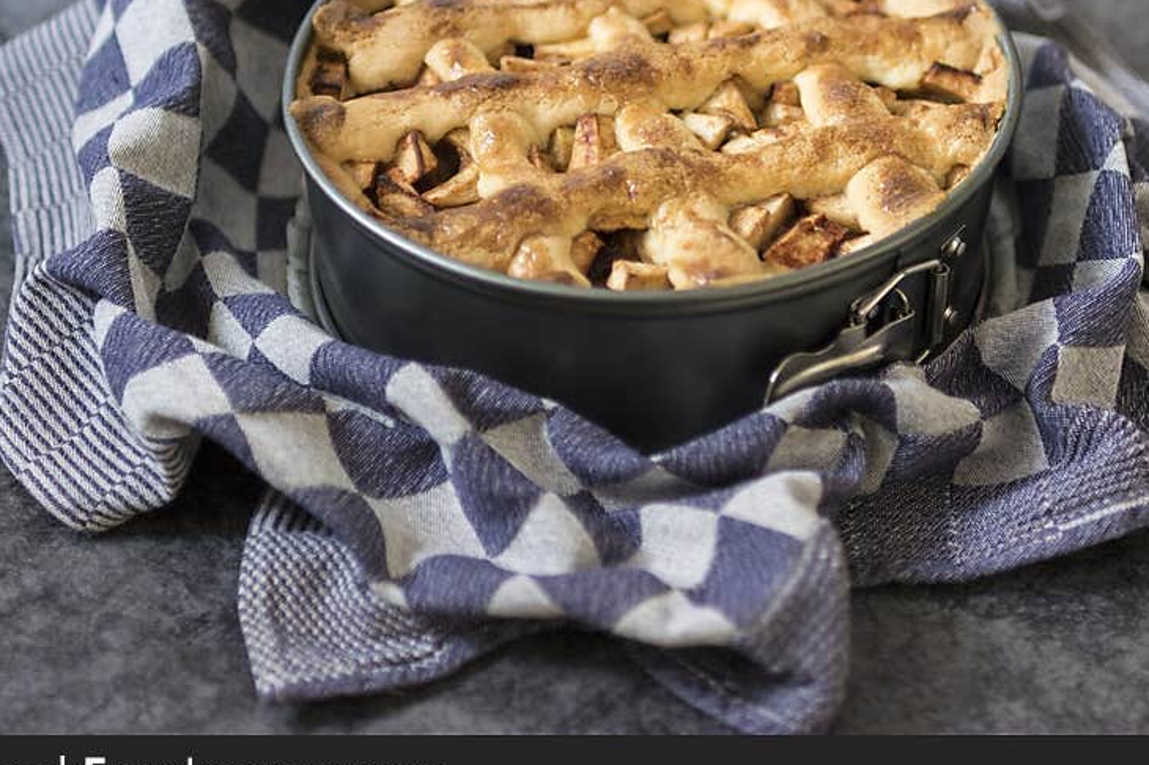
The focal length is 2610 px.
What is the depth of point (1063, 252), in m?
0.897
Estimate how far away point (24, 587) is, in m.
0.807
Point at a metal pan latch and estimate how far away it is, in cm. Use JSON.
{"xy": [879, 328], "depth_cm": 82.3}
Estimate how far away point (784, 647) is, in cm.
75.0
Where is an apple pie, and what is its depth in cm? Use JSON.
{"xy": [649, 88], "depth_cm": 86.5}
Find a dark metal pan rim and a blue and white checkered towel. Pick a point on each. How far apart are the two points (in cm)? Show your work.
Dark metal pan rim: pixel (642, 296), depth ≈ 77.7 cm
Blue and white checkered towel: pixel (513, 469), depth ≈ 79.5 cm
Gap across the image ≈ 6.6 cm
Depth gap = 79.5 − 77.7 = 1.8 cm
Total distance = √(gap across the image² + depth gap²) = √(6.6² + 1.8²) = 6.8 cm
